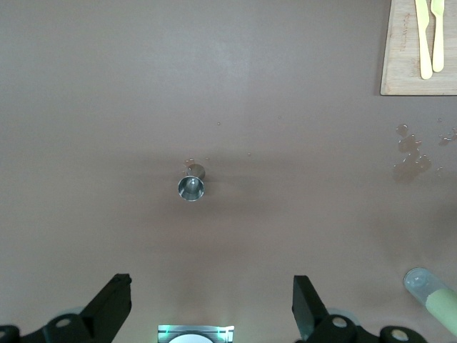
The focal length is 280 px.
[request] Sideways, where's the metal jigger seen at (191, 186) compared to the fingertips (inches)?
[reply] Left 2.7 inches.
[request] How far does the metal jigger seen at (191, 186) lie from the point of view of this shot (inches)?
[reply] About 21.7 inches.
